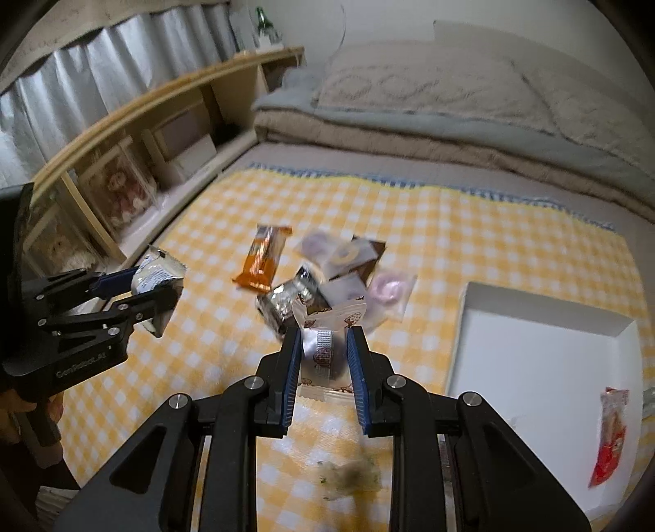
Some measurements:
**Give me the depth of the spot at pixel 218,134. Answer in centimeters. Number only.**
87.4

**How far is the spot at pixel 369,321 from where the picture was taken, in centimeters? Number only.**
30.5

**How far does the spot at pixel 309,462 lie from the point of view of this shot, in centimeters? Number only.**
20.5

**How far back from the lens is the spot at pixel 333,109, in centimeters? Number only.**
61.5

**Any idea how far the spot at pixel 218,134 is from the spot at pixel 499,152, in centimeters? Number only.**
100.2

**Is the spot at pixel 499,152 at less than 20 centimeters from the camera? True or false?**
False

